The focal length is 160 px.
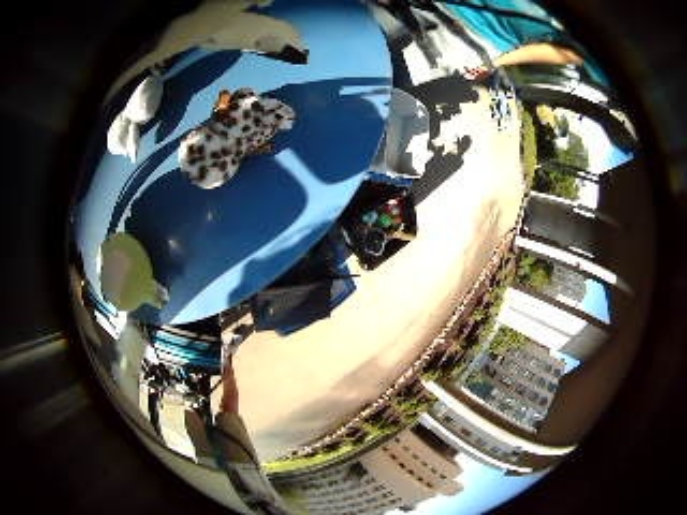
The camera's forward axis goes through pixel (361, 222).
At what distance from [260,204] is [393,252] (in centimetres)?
97.3

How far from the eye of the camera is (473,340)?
425.9 centimetres

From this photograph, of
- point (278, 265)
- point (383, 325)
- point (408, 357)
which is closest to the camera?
point (278, 265)

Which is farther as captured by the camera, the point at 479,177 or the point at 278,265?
the point at 479,177

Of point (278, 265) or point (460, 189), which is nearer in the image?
point (278, 265)

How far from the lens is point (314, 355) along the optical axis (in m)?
1.445

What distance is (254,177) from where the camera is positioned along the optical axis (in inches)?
8.72

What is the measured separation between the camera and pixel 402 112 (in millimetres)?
604

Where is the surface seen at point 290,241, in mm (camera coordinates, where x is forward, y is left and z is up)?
(287, 127, -4)

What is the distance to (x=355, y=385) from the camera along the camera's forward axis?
2096 mm

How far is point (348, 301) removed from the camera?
1501mm

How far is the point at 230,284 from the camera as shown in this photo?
0.241m

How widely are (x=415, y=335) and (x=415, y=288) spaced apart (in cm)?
124.6

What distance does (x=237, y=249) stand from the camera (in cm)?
23.6

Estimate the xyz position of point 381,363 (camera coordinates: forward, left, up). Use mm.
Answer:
(2266, -363, -2059)

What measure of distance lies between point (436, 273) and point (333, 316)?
5.572 feet

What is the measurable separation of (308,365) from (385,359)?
56.72 inches

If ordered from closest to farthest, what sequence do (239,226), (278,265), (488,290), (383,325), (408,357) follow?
(239,226) < (278,265) < (383,325) < (408,357) < (488,290)

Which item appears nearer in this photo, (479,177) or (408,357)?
(479,177)

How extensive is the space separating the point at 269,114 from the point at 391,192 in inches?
36.30

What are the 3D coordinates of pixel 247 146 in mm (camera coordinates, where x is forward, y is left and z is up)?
(167, 146, 122)

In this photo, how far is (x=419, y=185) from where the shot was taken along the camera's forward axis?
4.664ft

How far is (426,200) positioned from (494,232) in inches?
152.15
